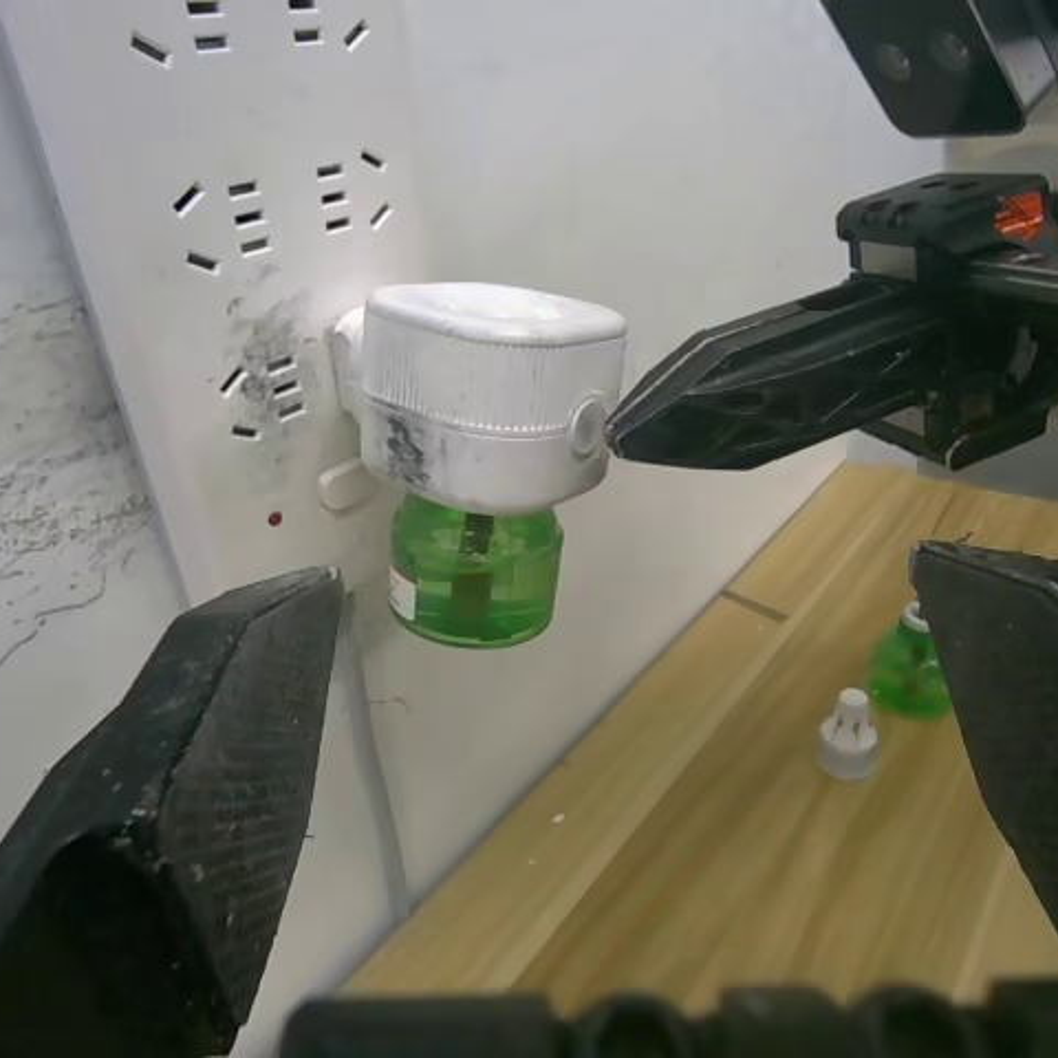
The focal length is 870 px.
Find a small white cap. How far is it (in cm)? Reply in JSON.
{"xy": [845, 737], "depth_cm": 40.3}
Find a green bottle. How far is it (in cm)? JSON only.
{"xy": [472, 578], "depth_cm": 19.3}
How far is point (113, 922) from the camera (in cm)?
6.0
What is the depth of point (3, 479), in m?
0.195
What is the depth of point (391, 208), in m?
0.226
